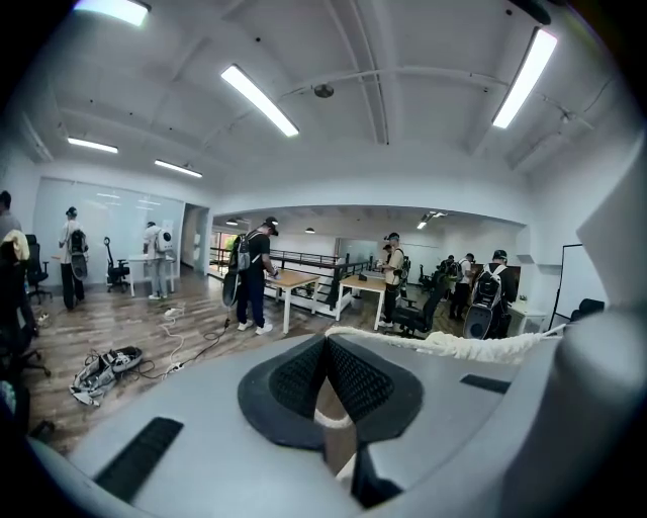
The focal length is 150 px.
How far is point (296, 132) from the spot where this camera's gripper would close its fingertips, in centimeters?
234.0

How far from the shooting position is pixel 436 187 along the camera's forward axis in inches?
79.72

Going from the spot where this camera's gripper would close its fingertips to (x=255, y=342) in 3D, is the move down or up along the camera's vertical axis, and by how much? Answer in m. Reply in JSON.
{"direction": "down", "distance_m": 1.000}

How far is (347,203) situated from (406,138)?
5.465ft

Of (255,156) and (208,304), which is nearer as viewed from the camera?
(208,304)

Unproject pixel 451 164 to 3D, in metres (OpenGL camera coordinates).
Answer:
(2.131, 1.594, -1.886)

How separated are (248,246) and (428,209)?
275.4 centimetres

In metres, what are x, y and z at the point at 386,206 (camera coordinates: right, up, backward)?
(1.050, 0.883, -2.419)

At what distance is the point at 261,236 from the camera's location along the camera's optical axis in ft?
6.13

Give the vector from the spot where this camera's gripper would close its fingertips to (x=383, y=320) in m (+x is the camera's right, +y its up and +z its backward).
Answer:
(1.096, -1.104, -2.543)

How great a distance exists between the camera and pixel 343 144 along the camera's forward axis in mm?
2610

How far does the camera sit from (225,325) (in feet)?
6.10

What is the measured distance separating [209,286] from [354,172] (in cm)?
426.2

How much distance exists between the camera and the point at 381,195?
7.830 ft

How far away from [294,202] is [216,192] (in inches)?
127.28

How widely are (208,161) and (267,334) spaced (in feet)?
15.83

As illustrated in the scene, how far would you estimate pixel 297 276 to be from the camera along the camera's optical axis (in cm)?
255.5

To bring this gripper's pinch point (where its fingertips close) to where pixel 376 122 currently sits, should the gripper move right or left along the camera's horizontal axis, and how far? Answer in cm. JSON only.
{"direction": "right", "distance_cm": 80.6}

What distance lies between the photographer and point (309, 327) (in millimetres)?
2303

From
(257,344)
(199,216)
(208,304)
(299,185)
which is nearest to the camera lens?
(257,344)

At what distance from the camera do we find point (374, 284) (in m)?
2.66

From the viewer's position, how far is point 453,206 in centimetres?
192.4

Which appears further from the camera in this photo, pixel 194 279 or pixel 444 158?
pixel 194 279

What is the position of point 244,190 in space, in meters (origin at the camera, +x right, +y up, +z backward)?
(-2.221, 1.876, -3.714)

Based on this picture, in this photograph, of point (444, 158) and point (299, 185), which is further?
point (299, 185)

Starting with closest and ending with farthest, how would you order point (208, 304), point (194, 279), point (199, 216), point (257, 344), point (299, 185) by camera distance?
point (257, 344)
point (208, 304)
point (299, 185)
point (194, 279)
point (199, 216)

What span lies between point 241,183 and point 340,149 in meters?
2.91
